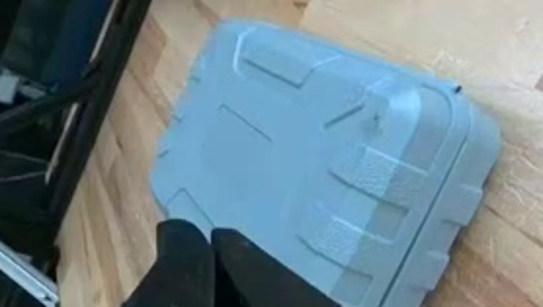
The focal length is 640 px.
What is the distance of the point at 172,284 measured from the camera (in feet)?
0.263

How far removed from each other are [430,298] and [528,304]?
0.040 metres

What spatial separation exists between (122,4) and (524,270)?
59.3 centimetres

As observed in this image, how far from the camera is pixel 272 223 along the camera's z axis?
254mm

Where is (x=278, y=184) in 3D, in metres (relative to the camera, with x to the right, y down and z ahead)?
(0.002, 0.013, 0.261)

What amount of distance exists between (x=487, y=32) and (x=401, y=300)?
10.9 cm

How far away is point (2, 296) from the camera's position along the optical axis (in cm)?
81.4

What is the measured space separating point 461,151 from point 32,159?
666 mm

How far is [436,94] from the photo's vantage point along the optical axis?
22.2 cm

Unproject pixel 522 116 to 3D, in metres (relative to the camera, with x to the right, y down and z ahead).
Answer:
(0.086, -0.013, 0.240)

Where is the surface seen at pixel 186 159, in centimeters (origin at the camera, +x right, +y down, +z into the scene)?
(-4.7, 0.3, 34.7)

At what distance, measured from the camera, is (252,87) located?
11.98 inches

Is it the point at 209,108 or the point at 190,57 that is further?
the point at 190,57

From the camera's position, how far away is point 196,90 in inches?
14.37

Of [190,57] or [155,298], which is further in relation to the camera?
[190,57]

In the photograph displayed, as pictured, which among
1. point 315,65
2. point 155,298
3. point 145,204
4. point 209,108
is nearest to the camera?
point 155,298

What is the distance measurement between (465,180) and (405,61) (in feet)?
0.283

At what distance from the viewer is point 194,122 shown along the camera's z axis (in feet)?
1.162

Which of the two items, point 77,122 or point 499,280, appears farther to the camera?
point 77,122

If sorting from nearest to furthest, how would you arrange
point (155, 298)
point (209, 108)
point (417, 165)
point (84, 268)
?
point (155, 298) < point (417, 165) < point (209, 108) < point (84, 268)

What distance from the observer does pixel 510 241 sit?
0.229m

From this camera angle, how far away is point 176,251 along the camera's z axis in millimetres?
92

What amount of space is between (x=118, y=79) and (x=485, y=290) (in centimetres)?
55.1
